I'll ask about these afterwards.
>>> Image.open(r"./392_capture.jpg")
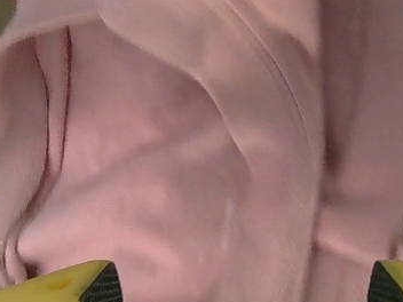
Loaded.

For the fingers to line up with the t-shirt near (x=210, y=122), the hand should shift 1.1 centimetres to the left.
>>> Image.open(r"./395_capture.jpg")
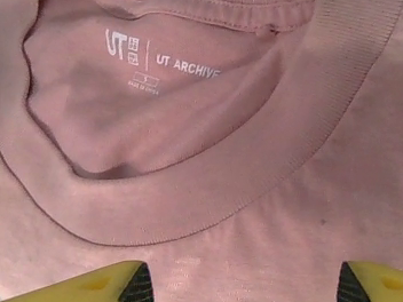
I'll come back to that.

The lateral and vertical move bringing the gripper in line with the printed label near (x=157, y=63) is 3.6 centimetres to the left and 0.9 centimetres up.
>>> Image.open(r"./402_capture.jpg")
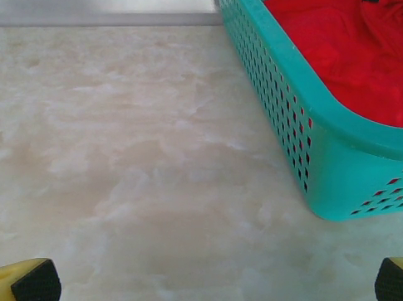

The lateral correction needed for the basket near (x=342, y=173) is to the right.
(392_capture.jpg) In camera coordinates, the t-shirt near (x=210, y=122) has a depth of 15.3 centimetres.
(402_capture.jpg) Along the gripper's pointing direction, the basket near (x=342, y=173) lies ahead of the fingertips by 6.4 centimetres.
